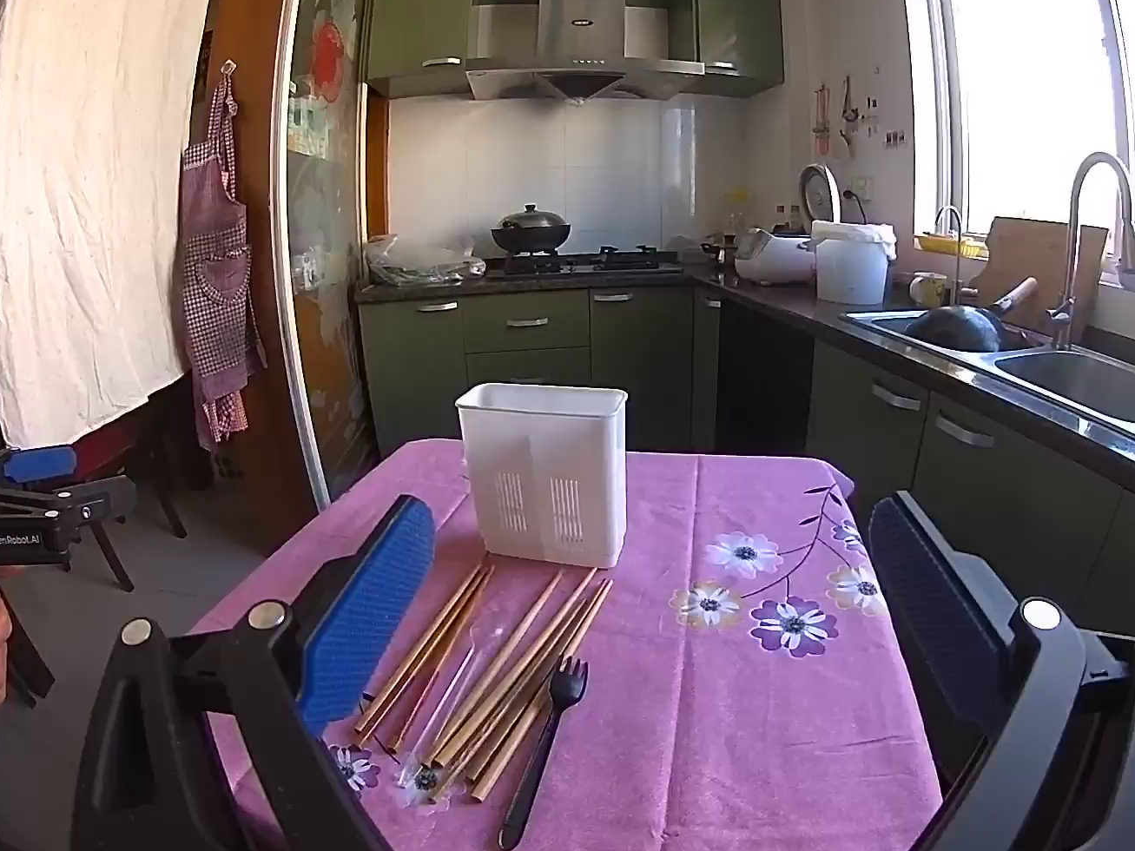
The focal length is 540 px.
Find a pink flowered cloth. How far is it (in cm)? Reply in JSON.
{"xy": [737, 738], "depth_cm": 27.7}
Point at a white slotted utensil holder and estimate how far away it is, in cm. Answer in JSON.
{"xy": [546, 469], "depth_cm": 43.7}
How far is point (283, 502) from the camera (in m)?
1.322
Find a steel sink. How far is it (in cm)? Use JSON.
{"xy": [1085, 382], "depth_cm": 80.4}
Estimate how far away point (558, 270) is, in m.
2.029
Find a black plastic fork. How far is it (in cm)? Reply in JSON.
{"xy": [546, 738], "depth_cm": 27.5}
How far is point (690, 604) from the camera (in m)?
0.414
